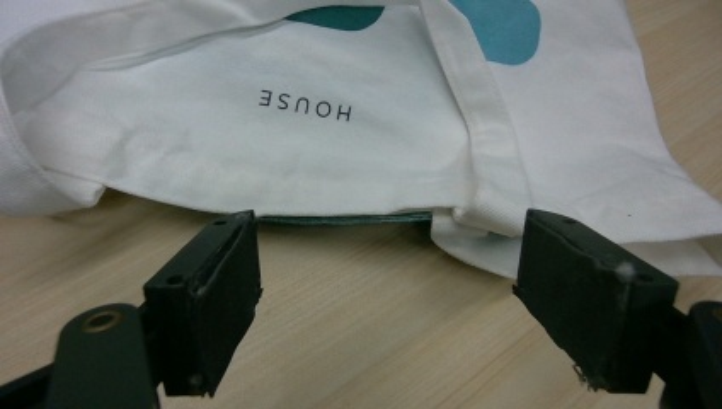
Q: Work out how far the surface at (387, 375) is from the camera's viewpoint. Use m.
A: 0.152 meters.
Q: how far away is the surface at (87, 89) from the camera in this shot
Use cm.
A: 18.4 centimeters.
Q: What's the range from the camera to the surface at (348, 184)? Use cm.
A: 17.2 centimeters.
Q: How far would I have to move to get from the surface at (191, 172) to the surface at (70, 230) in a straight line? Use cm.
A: 6.5 centimeters.
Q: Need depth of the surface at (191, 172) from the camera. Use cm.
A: 17.0 centimeters.
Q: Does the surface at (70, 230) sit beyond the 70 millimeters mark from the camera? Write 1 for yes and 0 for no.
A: 1
